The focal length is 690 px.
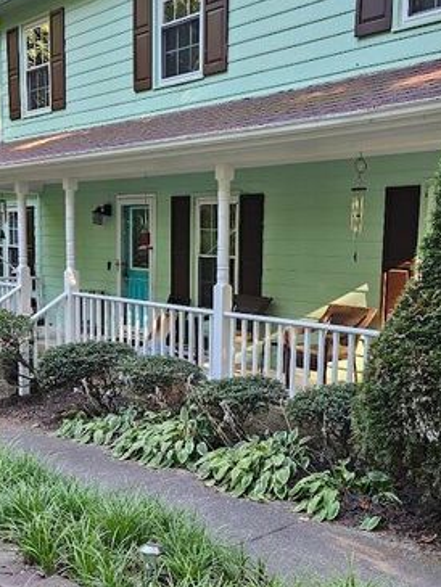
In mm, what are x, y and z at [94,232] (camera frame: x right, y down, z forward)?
(-2091, -1005, 11693)

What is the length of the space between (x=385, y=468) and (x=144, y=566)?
186cm

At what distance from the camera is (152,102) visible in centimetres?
969

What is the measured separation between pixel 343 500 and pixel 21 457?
7.96 ft

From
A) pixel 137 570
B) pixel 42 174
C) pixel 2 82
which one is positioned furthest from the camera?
pixel 2 82

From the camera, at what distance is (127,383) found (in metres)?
6.97

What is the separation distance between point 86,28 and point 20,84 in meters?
2.23

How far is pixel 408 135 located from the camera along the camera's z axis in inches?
212

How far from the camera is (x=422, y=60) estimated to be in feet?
21.2

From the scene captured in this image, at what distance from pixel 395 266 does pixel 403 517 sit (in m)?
3.53

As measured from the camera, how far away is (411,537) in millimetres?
4115

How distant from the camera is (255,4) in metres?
8.18

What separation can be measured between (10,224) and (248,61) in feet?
25.1

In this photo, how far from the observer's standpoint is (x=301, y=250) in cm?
833

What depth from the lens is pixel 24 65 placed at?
40.7 feet

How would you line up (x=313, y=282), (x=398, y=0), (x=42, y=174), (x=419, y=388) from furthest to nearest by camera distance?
(x=42, y=174)
(x=313, y=282)
(x=398, y=0)
(x=419, y=388)

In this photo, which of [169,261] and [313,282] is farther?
[169,261]

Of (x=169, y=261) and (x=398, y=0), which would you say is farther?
(x=169, y=261)

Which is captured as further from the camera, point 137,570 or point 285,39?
point 285,39

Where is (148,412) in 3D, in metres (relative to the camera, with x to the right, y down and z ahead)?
(-0.70, 1.18, 6.80)

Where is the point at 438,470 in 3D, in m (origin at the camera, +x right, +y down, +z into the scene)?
(1.29, 1.05, 3.93)

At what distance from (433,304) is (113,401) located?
13.8 feet

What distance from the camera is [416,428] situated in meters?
4.00
